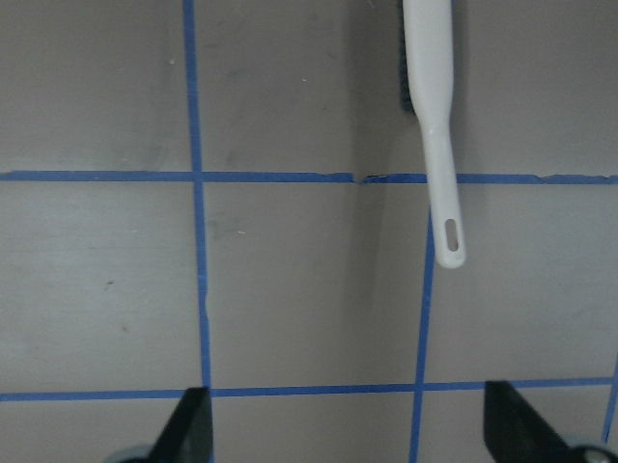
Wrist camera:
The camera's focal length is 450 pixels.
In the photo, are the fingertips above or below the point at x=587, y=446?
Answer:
above
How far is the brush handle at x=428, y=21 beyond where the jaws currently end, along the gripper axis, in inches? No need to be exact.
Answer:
9 in
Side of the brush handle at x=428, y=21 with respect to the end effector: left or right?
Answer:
right
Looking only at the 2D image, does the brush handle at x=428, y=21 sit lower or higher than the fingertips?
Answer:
higher
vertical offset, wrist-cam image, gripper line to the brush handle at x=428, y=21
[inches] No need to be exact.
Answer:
up 8 in
